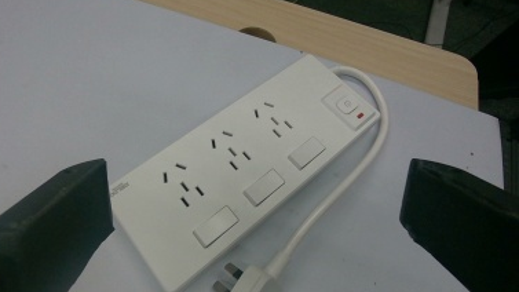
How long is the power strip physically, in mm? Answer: About 210 mm.
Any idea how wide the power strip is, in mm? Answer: The power strip: about 84 mm.
